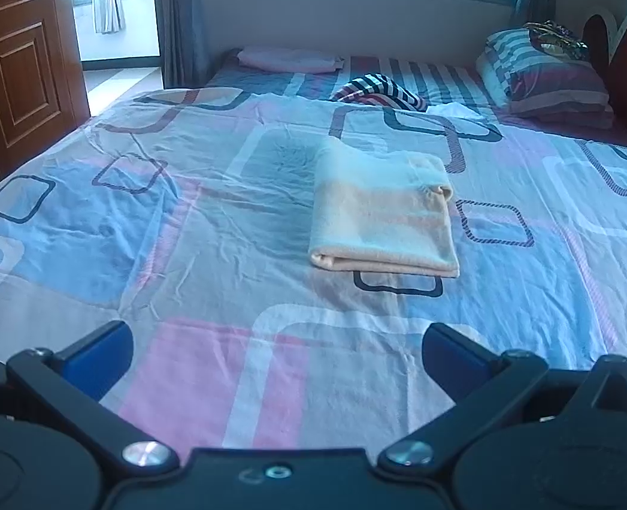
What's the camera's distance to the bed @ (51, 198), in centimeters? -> 58.0 cm.
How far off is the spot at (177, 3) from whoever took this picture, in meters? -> 1.994 m.
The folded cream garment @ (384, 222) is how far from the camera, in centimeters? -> 56.3 cm.
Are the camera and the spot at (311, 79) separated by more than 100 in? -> Nope.
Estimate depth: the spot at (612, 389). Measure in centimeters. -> 8.0 cm.
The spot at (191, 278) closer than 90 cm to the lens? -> Yep.
